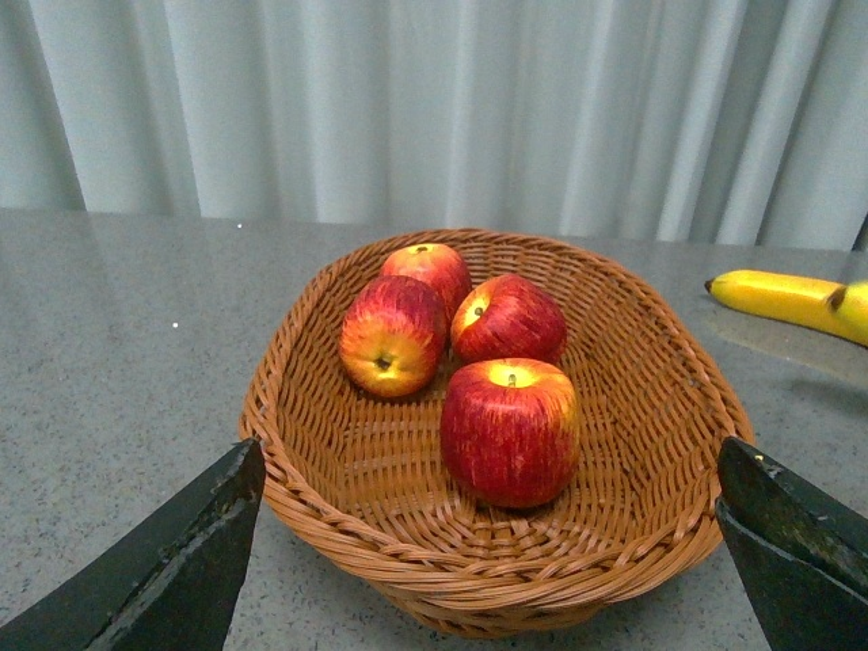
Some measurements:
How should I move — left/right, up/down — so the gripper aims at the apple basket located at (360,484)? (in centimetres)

4.6 centimeters to the left and 13.4 centimeters down

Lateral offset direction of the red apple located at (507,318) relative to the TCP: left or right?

Right

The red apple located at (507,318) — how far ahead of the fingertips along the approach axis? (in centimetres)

19.8 centimeters

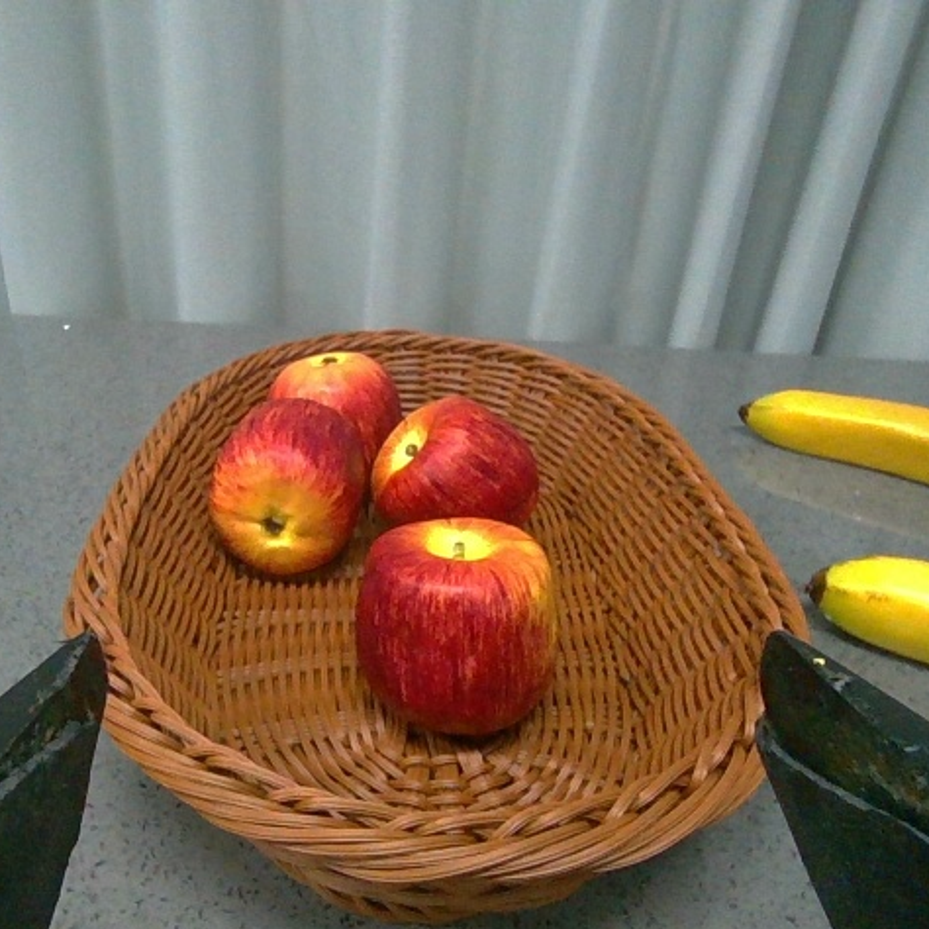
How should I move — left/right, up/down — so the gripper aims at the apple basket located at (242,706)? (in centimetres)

4.5 centimeters to the left and 13.4 centimeters down

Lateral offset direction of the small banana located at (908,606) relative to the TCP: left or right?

Right

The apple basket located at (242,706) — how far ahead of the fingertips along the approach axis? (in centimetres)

11.9 centimeters

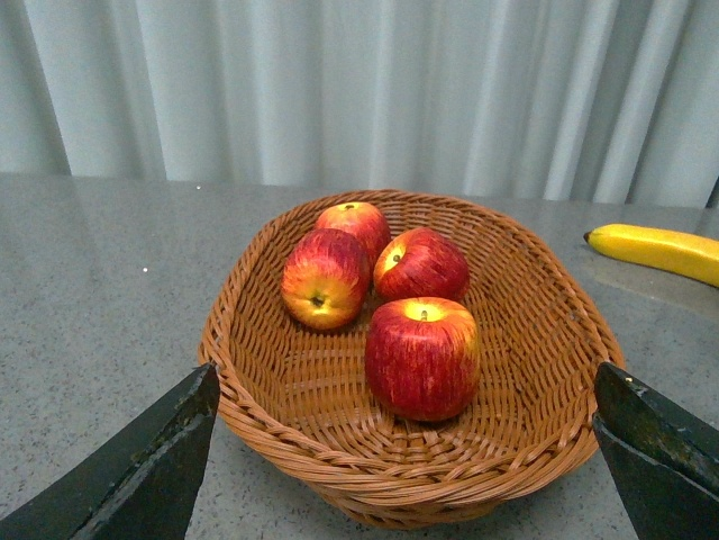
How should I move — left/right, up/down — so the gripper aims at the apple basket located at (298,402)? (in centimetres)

4.6 centimeters to the left and 13.4 centimeters down

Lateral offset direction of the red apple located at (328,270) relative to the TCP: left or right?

Left

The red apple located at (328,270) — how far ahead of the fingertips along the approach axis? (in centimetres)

19.2 centimeters

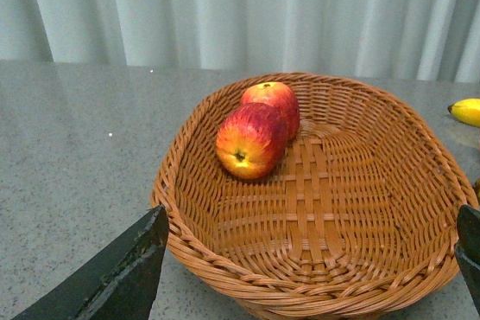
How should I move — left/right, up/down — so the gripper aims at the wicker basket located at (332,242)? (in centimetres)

3.7 centimeters to the right and 13.8 centimeters down

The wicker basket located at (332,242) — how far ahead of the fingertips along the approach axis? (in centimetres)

11.8 centimeters

